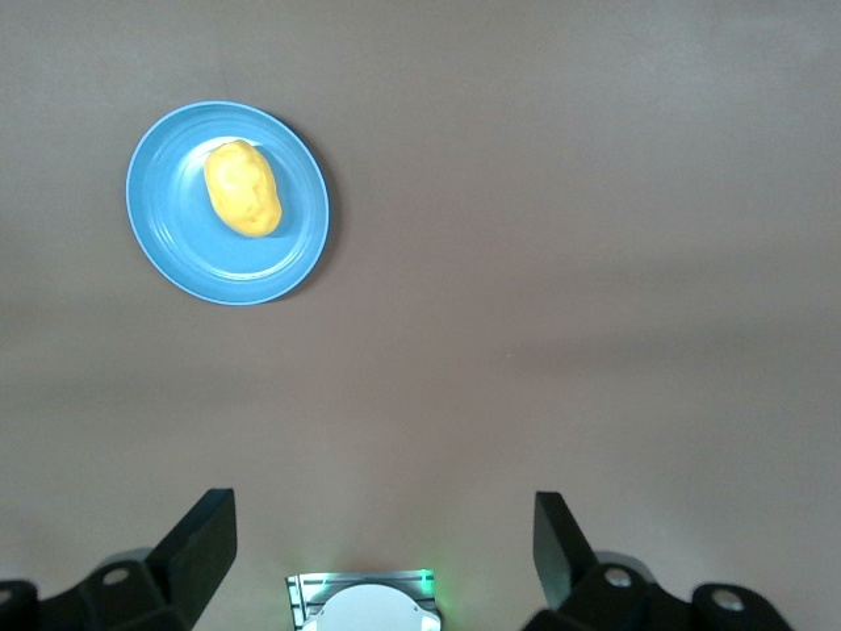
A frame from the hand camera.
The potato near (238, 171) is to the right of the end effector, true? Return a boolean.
false
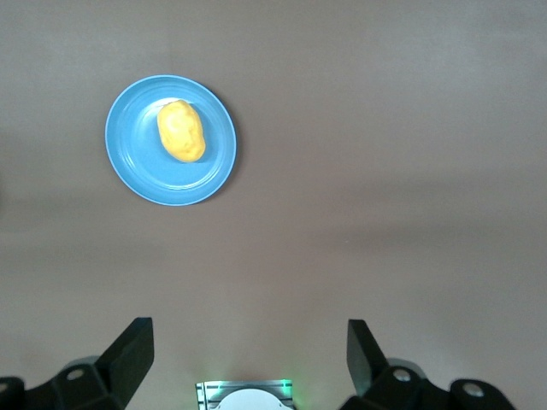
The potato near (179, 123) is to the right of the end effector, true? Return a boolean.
false
